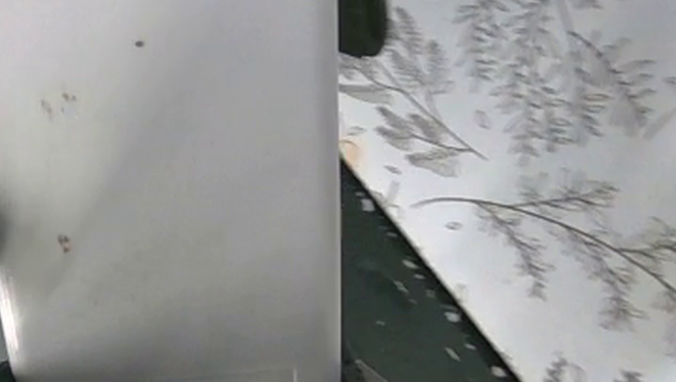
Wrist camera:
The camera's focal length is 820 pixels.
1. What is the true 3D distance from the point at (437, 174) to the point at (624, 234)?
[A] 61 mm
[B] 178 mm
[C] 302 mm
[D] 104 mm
A
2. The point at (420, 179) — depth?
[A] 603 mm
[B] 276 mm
B
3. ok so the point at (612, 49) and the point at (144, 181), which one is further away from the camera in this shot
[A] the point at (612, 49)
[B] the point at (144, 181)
A
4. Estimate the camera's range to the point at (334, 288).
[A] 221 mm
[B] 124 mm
B
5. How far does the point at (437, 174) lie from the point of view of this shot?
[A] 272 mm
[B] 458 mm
A
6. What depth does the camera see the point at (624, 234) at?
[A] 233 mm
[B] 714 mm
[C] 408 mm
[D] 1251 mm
A
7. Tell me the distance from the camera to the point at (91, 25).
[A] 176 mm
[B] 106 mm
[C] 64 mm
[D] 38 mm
B
